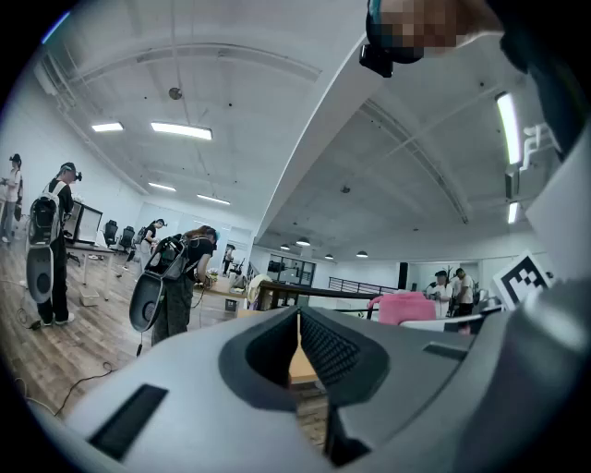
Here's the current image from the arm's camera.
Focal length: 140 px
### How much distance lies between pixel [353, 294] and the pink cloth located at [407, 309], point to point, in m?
1.696

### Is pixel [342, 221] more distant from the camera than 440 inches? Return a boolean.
false

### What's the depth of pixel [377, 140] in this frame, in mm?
1906

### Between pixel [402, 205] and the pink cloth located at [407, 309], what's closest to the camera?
pink cloth located at [407, 309]

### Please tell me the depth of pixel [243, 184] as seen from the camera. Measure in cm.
433.2

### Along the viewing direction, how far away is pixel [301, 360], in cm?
52.8

